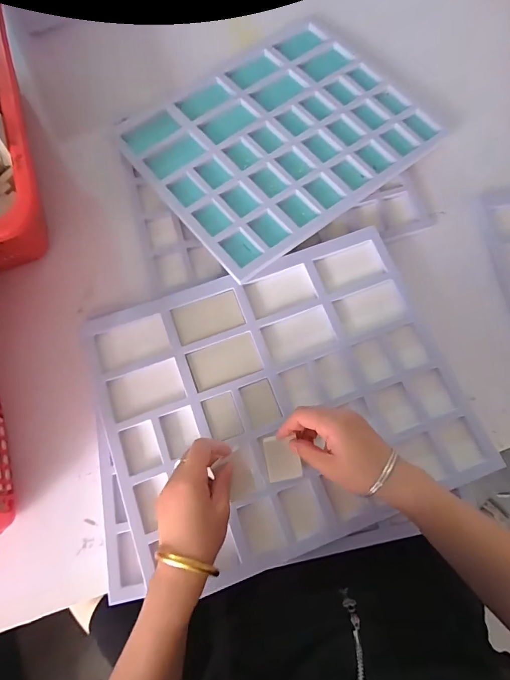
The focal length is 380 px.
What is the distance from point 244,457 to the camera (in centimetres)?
45.1

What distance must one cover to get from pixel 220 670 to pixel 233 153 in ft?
2.131

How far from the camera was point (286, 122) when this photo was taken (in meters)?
0.590

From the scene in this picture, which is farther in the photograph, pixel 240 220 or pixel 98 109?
pixel 98 109

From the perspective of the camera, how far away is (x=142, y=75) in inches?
24.15

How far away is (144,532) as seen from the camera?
42.8 cm

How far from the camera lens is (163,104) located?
0.606 m

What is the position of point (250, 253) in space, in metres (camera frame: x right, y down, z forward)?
(-0.007, -0.121, 0.528)

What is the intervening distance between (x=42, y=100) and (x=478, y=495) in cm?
143.9

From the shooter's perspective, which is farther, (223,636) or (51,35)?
(51,35)

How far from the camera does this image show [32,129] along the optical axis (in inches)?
24.24

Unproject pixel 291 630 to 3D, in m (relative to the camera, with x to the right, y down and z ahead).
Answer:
(0.035, 0.283, 0.369)

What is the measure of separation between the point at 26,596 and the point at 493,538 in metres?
0.507

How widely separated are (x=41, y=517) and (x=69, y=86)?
2.134 feet

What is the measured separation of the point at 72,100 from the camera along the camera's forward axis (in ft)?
2.017

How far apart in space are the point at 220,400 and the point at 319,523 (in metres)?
0.181

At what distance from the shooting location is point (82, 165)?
0.592 metres

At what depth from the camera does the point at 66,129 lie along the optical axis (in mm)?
607

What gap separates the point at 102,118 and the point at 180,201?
21.4 centimetres

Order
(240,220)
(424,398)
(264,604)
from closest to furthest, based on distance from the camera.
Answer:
(264,604) < (424,398) < (240,220)

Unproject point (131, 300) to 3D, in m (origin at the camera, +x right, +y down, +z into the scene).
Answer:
(-0.172, -0.056, 0.530)

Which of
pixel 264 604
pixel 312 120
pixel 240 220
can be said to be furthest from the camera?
pixel 312 120

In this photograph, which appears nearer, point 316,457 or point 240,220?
point 316,457
